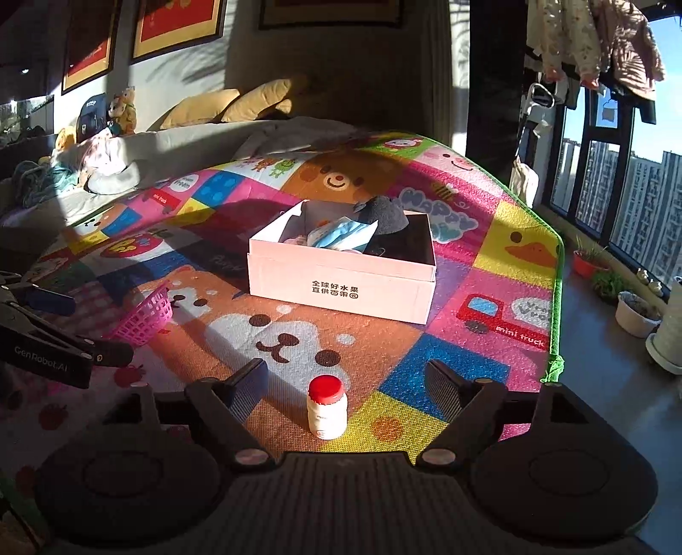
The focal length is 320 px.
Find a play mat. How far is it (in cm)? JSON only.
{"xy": [490, 239], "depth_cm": 49.8}
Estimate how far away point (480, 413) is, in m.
0.072
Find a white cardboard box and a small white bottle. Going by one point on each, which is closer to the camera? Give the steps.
White cardboard box: pixel (341, 282), depth ≈ 32.0 cm
Small white bottle: pixel (326, 408), depth ≈ 18.4 cm
Comparison: 18.4 < 32.0
Closer: small white bottle
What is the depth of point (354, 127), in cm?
102.9
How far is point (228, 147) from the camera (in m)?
1.185
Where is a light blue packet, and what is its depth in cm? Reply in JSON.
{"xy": [341, 233], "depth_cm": 36.8}
